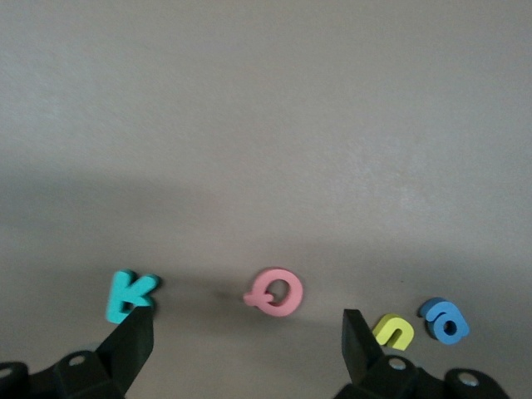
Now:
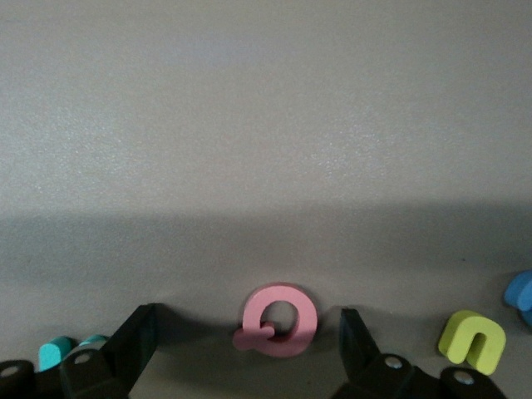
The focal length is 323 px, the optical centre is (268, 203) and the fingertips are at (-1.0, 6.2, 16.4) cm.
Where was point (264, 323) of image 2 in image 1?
[267, 292]
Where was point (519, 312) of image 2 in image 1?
[425, 321]
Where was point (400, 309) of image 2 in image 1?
[354, 303]
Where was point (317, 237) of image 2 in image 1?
[313, 245]
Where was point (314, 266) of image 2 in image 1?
[308, 263]
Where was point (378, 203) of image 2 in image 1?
[358, 232]
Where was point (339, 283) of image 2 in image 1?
[320, 278]
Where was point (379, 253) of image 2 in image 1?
[350, 264]
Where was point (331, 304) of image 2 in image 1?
[312, 289]
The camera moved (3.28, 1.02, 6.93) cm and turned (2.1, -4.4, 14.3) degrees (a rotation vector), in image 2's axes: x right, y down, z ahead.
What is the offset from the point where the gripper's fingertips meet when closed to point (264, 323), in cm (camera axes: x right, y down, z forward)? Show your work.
In image 1: (267, 292)
Lens distortion: small
Corrected for the turn = (267, 292) rotated by (-2.1, 4.4, -14.3) degrees = (316, 300)
Shift in x = 316 - 264 = 52 px
Pixels from centre = 316 - 268 = 48 px
Depth = (focal length * move right - pixels from centre * move ahead) / shift = (323 * 3.28 - 48 * 6.93) / 52 = (1059.44 - 332.64) / 52 = 726.8 / 52 = 14.0 cm
Right of the camera = (x - centre x) * depth / focal length = (264 - 268) * 14.0 / 323 = -0.2 cm
Down from the camera = (y - centre y) * depth / focal length = (323 - 203) * 14.0 / 323 = 5.2 cm
From the fingertips = (right, down, depth) - fingertips = (-0.2, 5.2, 14.0) - (-1.0, 6.2, 16.4) = (0.8, -1.0, -2.4) cm
If I closed now, would that point be between the fingertips? maybe
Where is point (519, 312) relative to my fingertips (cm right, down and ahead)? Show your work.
In image 1: (425, 321)
Lens distortion: small
Corrected for the turn = (425, 321) rotated by (-2.1, 4.4, -14.3) degrees = (487, 292)
Shift in x = 487 - 519 = -32 px
Pixels from centre = 487 - 268 = 219 px
Depth = (focal length * move right - pixels from centre * move ahead) / shift = (323 * 3.28 - 219 * 6.93) / (-32) = (1059.44 - 1517.67) / (-32) = -458.23 / (-32) = 14.3 cm
Right of the camera = (x - centre x) * depth / focal length = (519 - 268) * 14.3 / 323 = 11.1 cm
Down from the camera = (y - centre y) * depth / focal length = (312 - 203) * 14.3 / 323 = 4.8 cm
From the fingertips = (right, down, depth) - fingertips = (11.1, 4.8, 14.3) - (-1.0, 6.2, 16.4) = (12.1, -1.4, -2.1) cm
If I closed now, would that point be between the fingertips? no
